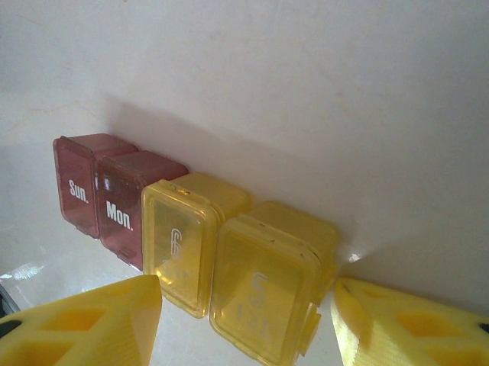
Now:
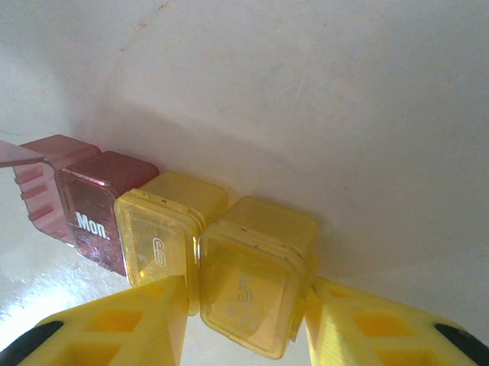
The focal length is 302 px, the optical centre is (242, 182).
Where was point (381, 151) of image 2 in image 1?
[376, 46]
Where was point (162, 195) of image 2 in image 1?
moved
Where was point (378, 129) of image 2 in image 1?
[370, 21]
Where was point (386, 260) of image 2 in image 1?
[397, 182]
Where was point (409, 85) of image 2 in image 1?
out of view
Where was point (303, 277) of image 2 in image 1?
moved
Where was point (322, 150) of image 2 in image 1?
[314, 61]
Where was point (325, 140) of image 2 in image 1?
[316, 49]
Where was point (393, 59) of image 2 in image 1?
out of view
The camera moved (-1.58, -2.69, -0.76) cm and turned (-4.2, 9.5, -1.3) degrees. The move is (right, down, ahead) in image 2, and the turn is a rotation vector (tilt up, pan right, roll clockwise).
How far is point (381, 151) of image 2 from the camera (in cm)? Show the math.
Match in image 1: (376, 46)
Lens distortion: small
With the camera's turn undone = (376, 46) rotated by (4.2, -9.5, 1.3) degrees = (326, 30)
Shift in y = 30 − 151 = -121 px
Pixels from centre = 30 − 182 = -152 px
Depth = (focal length × move down − pixels from centre × move ahead) ÷ shift = (302 × (-2.69) − (-152) × (-0.76)) ÷ (-121) = (-812.38 − 115.52) ÷ (-121) = -927.9 ÷ (-121) = 7.7 cm
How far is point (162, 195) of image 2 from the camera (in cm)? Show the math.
Match in image 1: it moved, so can't triangulate
Estimated depth ≈ 8.9 cm
